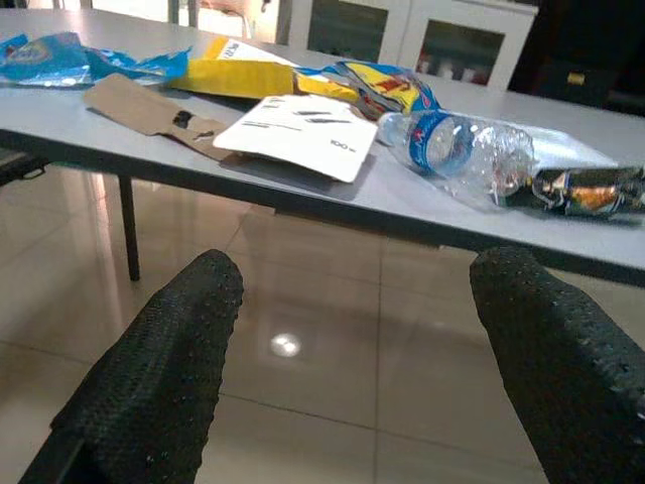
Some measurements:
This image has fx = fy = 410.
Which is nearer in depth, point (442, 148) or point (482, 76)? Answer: point (442, 148)
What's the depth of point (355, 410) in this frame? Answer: 93.6 centimeters
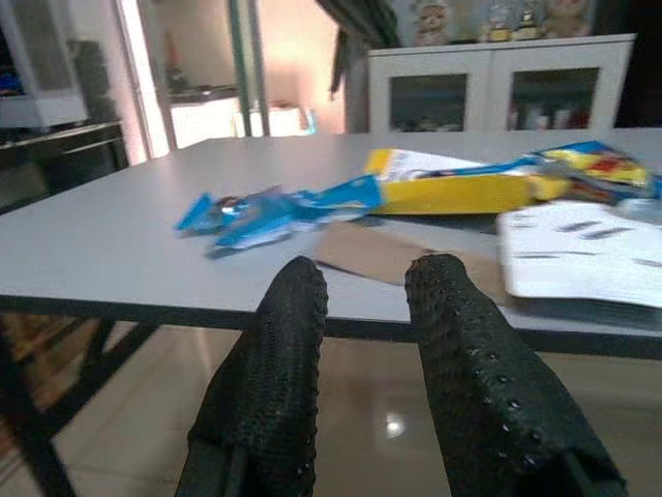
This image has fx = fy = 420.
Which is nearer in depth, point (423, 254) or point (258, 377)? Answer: point (258, 377)
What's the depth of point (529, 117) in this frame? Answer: 124.8 centimeters
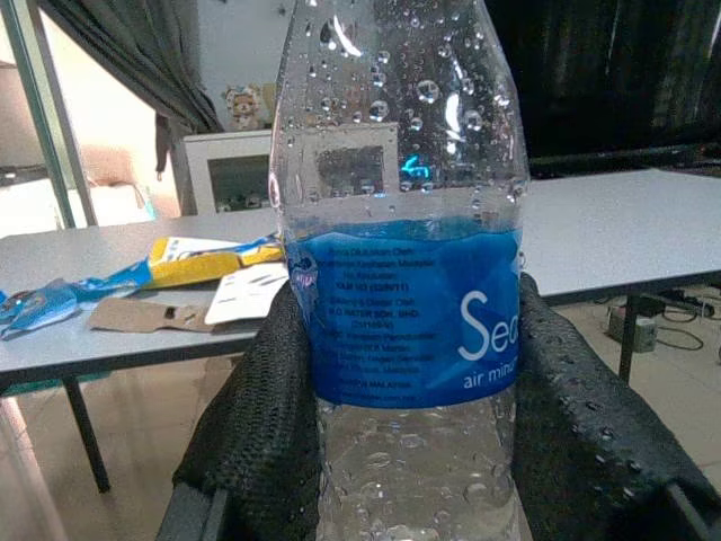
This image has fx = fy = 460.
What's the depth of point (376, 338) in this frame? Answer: 6.8 centimeters
